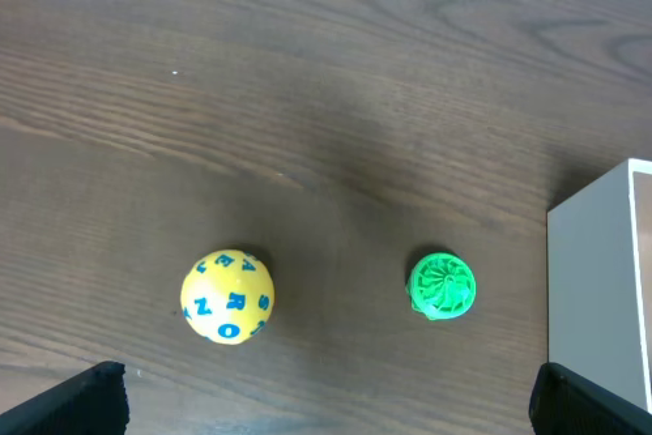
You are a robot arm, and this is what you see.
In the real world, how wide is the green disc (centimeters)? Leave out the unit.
5.1
